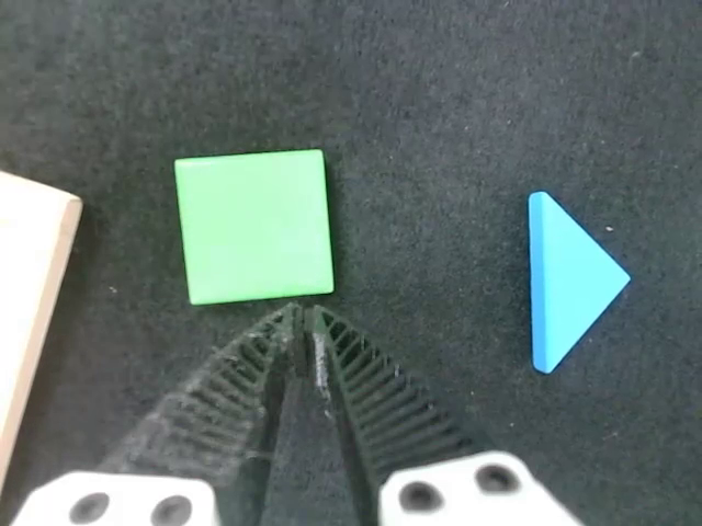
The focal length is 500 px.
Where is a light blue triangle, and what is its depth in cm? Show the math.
Location: (570, 279)
Opposite edges: (530, 282), (630, 279)
Apparent span = √((630 - 530)² + (282 - 279)²) = 100 px
Physical span ≈ 2.5 cm
Depth = focal length · physical span / apparent span = 500 · 2.5 / 100 = 12.5 cm
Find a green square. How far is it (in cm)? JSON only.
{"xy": [255, 225], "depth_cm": 12.3}
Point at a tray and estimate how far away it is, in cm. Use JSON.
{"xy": [27, 297], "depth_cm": 12.5}
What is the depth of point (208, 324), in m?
0.13
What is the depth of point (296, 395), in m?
0.14
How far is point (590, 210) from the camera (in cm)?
13.9
